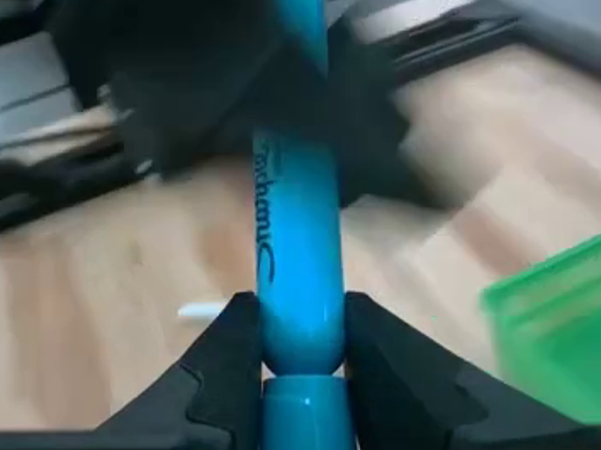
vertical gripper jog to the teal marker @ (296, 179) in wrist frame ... 2.5cm up.
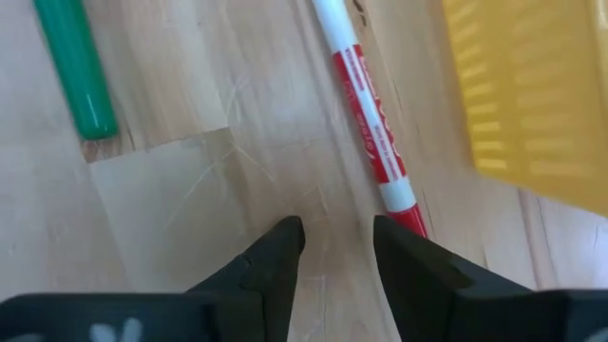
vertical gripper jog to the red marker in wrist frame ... 4.0cm up.
